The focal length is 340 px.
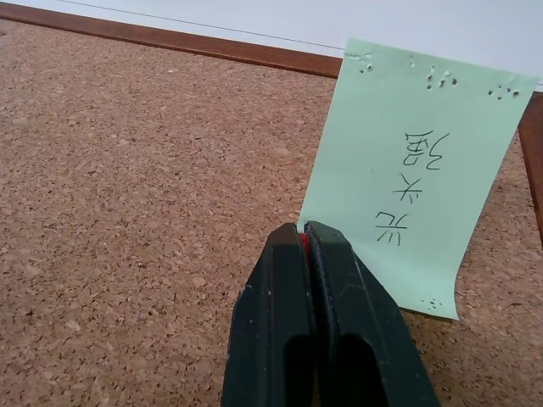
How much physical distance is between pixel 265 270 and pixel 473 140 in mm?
66

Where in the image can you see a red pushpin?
(304, 239)

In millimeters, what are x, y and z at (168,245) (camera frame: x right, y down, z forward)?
(-32, 13, 108)

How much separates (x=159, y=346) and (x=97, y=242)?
0.042 metres

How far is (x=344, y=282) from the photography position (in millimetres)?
70

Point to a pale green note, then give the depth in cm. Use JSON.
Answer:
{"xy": [416, 179], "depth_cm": 9.3}

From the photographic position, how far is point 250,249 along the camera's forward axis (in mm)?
108

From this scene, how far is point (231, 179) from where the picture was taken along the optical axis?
127 millimetres

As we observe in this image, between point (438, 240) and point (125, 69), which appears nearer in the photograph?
point (438, 240)

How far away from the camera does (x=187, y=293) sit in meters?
0.098

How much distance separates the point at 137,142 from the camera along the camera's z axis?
140 mm

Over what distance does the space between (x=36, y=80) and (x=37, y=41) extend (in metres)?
0.047

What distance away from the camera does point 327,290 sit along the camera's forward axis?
2.70 inches

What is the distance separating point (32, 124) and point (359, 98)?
0.142 metres

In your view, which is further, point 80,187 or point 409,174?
point 80,187

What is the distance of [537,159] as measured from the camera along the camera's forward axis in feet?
0.436

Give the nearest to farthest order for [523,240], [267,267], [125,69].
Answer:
[267,267], [523,240], [125,69]

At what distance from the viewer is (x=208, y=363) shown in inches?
3.39

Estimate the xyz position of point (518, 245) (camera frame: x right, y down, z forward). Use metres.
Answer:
(0.084, 0.013, 0.109)
